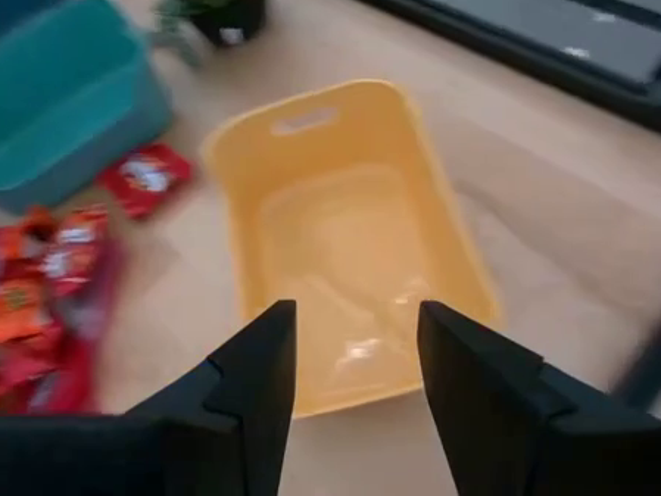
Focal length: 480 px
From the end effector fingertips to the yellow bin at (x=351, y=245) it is 0.245 meters.
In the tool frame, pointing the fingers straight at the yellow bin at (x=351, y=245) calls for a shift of 0.014 meters right and 0.075 meters down.
